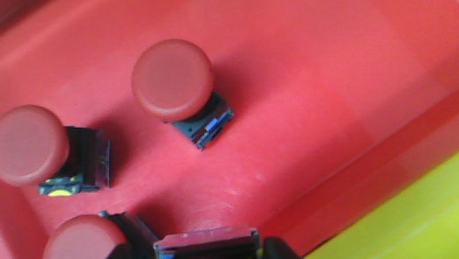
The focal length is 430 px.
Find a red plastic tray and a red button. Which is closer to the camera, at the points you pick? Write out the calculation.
Red plastic tray: pixel (343, 57), depth ≈ 25.9 cm
Red button: pixel (173, 79), depth ≈ 19.4 cm
Compare the depths: 19.4 < 25.9
Closer to the camera: red button
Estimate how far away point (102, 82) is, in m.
0.280
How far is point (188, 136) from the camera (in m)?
0.228
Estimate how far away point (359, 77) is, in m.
0.255
